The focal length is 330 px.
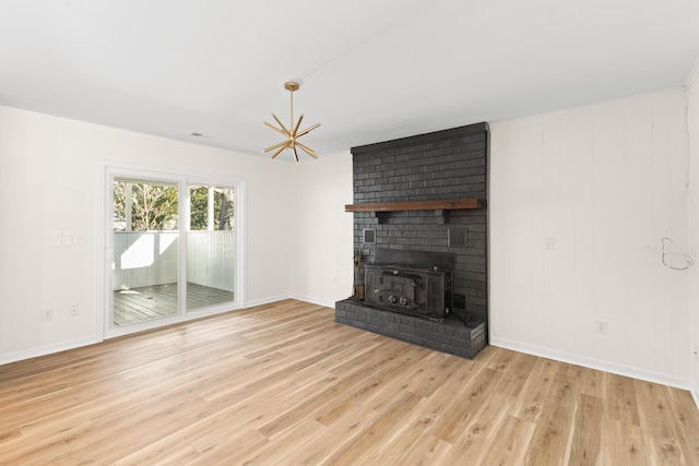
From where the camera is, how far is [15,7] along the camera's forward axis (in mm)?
1706

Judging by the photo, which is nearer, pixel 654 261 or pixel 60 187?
pixel 654 261

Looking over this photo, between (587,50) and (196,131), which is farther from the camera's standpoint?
(196,131)

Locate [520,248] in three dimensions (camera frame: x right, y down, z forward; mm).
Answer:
(1813, 162, 3502)

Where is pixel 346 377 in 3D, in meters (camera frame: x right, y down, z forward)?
(-0.02, 1.25, 2.86)

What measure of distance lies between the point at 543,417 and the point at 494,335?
1407mm

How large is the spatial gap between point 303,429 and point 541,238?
2846 mm

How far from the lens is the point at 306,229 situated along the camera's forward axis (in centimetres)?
562

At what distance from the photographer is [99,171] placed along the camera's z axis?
3.71m

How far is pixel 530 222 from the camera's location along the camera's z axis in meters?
3.43

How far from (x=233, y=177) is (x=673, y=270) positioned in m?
5.12

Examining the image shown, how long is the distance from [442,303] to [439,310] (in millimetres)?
82

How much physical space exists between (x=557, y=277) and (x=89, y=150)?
514 cm

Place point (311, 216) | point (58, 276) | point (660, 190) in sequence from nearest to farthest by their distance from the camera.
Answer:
point (660, 190) → point (58, 276) → point (311, 216)

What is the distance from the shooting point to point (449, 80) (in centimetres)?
258

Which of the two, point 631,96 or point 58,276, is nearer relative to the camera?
point 631,96

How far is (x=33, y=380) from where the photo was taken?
2.80 meters

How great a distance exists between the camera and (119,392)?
2.59 m

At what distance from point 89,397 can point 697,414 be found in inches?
174

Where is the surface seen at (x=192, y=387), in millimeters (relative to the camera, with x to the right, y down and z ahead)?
(-1265, 1251, 2664)

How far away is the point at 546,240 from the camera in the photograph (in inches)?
131

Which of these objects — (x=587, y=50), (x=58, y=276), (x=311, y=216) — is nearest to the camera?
(x=587, y=50)

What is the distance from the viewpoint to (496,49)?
2.12 m
